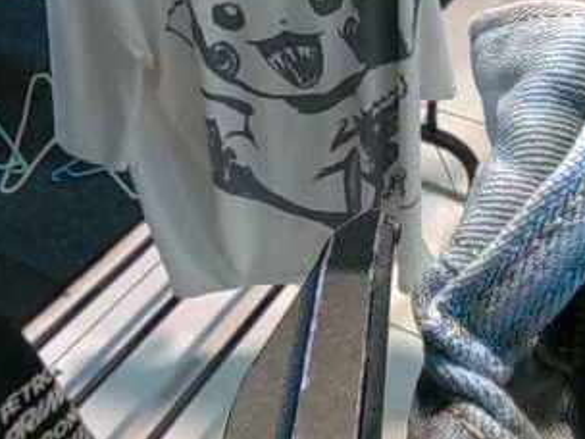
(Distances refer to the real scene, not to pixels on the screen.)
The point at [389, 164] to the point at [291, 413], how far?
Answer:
76.4 centimeters
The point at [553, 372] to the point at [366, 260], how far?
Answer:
2.5 centimeters
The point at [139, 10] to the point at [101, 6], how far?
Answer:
3.7 centimeters
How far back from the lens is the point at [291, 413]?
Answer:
7.7 centimeters
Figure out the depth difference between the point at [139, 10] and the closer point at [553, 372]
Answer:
67.8 centimeters
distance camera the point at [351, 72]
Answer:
77.2 centimeters
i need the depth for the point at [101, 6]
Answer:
77.0 centimeters
